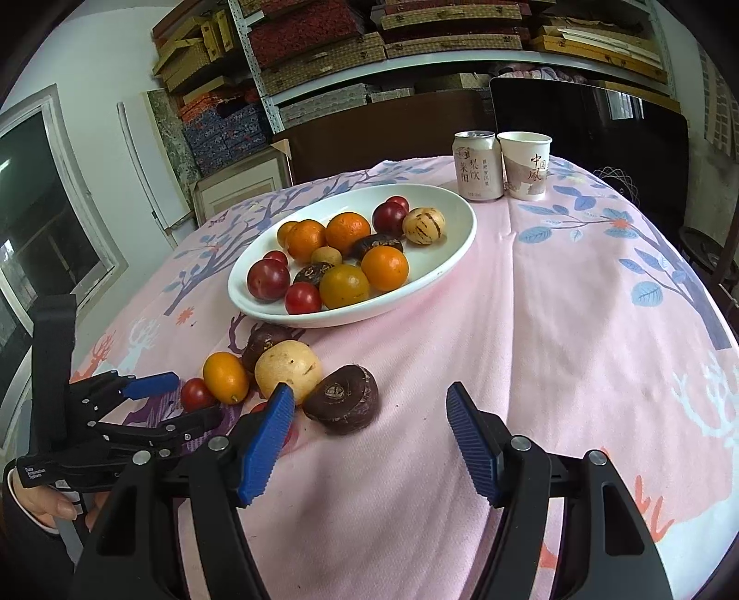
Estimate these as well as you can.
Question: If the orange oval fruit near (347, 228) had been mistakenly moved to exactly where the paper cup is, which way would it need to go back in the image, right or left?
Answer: left

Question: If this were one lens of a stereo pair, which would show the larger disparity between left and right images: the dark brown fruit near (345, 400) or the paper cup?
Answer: the dark brown fruit

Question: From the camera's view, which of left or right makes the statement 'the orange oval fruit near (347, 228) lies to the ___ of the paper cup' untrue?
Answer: right

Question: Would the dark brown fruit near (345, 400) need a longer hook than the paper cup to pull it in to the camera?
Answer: no

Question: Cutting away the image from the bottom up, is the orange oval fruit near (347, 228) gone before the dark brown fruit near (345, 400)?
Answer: no

